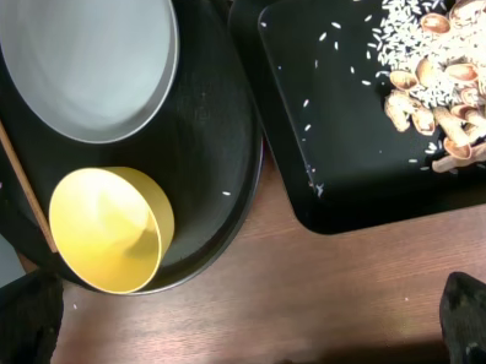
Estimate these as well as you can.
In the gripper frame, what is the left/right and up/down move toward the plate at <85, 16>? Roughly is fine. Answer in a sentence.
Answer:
Move the gripper 15 cm to the left and 3 cm up.
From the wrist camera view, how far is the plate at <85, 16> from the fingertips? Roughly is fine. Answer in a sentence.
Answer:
The plate at <85, 16> is 34 cm away.
